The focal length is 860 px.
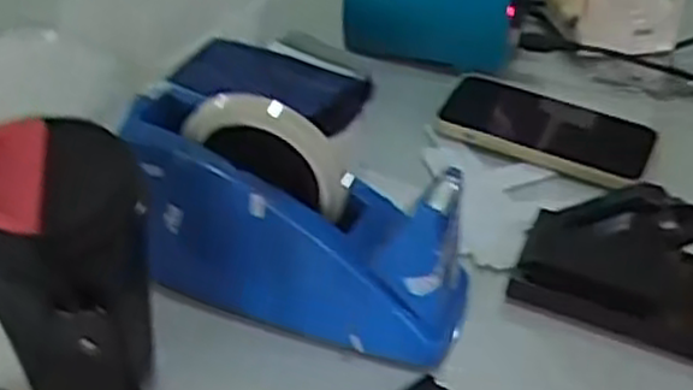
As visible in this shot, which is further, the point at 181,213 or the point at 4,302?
the point at 181,213

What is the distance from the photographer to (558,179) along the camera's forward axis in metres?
0.612

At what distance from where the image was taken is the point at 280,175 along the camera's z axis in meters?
0.468

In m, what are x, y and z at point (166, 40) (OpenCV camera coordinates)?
(-0.149, -0.128, 0.713)

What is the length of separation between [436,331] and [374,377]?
0.043m

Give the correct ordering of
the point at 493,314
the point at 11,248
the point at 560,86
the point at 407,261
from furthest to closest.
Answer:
the point at 560,86 > the point at 493,314 > the point at 407,261 > the point at 11,248

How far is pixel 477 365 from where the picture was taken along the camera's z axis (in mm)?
475

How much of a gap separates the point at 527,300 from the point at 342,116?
16.8 centimetres

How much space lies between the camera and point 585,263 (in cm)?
50.3

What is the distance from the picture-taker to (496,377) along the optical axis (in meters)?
0.473

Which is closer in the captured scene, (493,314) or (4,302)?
(4,302)

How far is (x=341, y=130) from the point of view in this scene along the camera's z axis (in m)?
0.584

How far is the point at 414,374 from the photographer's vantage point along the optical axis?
0.471m

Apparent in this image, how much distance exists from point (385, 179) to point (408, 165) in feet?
0.064

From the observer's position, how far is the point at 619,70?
0.717 meters

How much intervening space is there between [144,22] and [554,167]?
34.7 cm

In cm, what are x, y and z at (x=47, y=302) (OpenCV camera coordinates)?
(-13.2, 4.8, 37.9)

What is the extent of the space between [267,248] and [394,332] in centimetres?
8.5

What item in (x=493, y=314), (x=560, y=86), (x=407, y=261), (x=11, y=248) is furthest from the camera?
(x=560, y=86)

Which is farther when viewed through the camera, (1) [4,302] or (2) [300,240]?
(2) [300,240]

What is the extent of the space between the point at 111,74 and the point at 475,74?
30.0 centimetres

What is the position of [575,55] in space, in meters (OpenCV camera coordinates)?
(0.188, -0.114, 0.705)

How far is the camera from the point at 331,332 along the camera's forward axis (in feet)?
1.608
